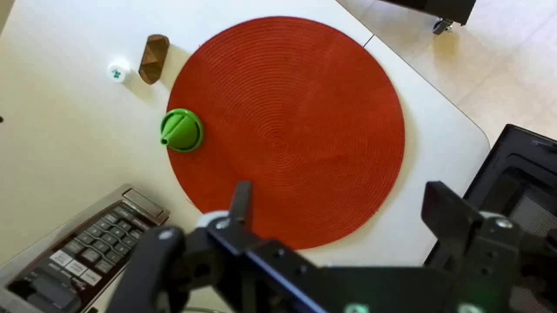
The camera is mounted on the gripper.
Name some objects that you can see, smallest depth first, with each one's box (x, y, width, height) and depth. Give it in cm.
- brown wooden block: [138, 34, 32, 50]; 45.8 cm
- green plastic funnel: [161, 109, 43, 43]; 46.6 cm
- white bottle cap: [107, 59, 23, 24]; 47.9 cm
- red round placemat: [168, 17, 236, 232]; 48.2 cm

